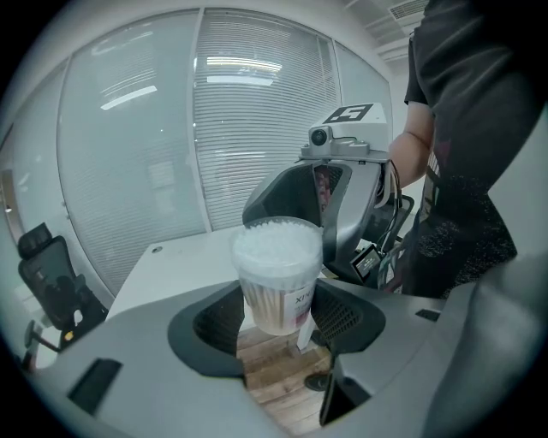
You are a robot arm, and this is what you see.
Estimate the distance from the camera to the spot at pixel (168, 214).
614mm
Let me know the depth of the spot at pixel (318, 180).
137mm
Depth estimate for the spot at pixel (359, 150), please.
102mm
Report the depth difference of the spot at pixel (246, 171) with respect to the spot at pixel (302, 246).
657mm
How long would a straight line from the spot at pixel (246, 171) to the spot at pixel (334, 242) be?
745mm
What's the depth to the spot at pixel (334, 242)?
64mm
Give me the depth of the spot at pixel (207, 281).
401mm
What's the straight distance from the spot at pixel (168, 214) over to the spot at pixel (207, 281)?
493mm
